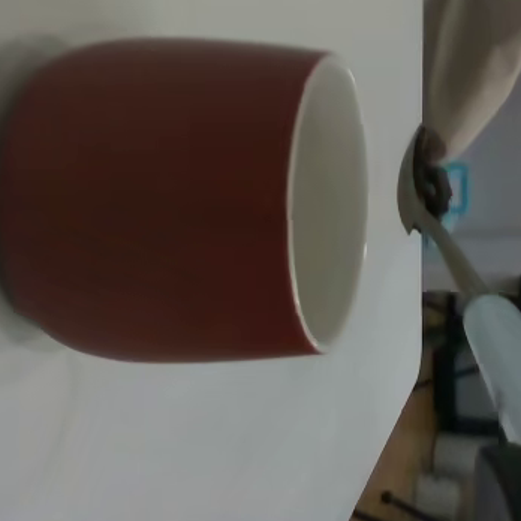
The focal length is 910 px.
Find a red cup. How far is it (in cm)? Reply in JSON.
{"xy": [178, 202], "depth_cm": 22.0}
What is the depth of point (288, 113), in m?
0.219
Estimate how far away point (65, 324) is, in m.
0.246
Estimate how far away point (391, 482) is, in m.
3.621
